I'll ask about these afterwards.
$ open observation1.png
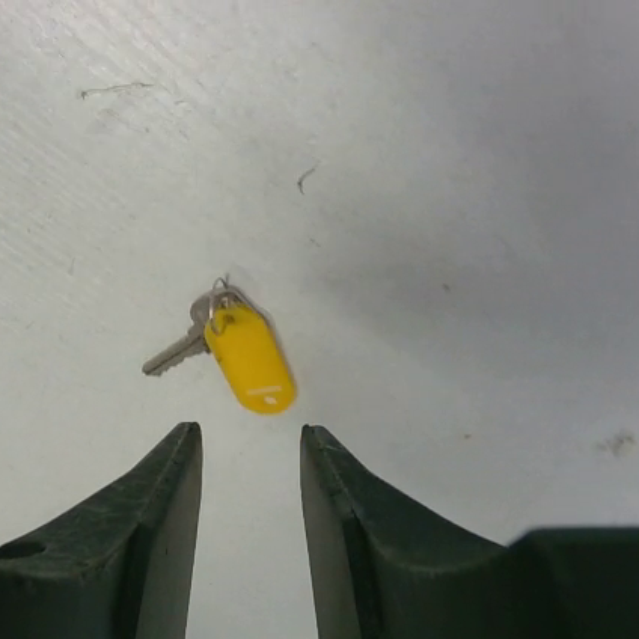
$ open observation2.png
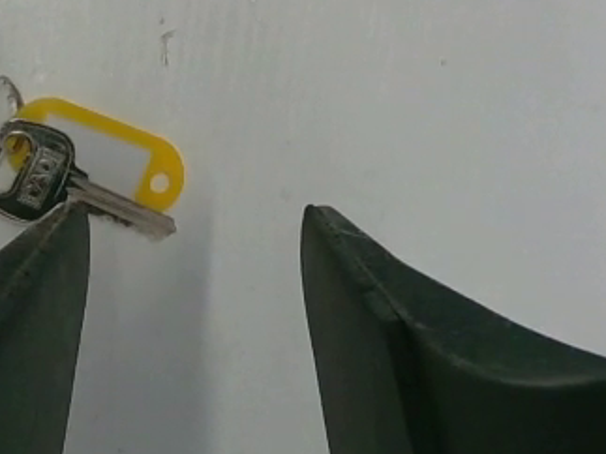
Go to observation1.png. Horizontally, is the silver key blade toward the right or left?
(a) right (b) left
b
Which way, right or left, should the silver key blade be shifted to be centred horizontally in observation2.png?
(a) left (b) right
b
